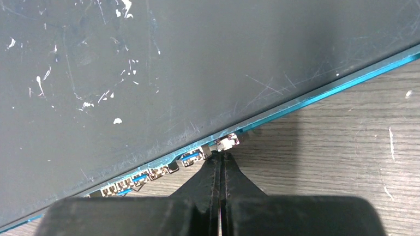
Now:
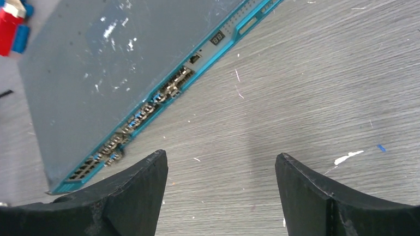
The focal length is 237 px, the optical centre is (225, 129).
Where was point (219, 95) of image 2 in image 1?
[329, 171]
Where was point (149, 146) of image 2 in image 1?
hidden
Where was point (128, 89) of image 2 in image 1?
[118, 120]
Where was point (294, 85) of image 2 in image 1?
out of view
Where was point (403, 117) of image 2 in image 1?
out of view
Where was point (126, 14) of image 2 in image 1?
out of view
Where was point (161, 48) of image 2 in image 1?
[221, 42]
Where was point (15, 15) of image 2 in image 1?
out of view
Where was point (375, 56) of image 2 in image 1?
out of view
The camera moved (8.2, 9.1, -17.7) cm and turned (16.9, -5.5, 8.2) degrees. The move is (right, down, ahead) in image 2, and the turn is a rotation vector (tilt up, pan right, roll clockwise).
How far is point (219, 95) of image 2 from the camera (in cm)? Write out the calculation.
Match in image 1: (329, 171)
Lens distortion: small
Without the rotation = (329, 171) rotated by (-16.9, 5.5, -8.2) degrees = (381, 233)
Shift in x = 381 - 219 = 162 px
Pixels from centre = 381 - 225 = 156 px
Depth = (focal length × move right - pixels from centre × move ahead) / shift = (237 × 8.2 - 156 × (-17.7)) / 162 = (1943.4 - (-2761.2)) / 162 = 4704.6 / 162 = 29.0 cm
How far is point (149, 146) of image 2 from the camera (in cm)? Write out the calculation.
Match in image 1: hidden, so can't triangulate
Depth ≈ 33.3 cm
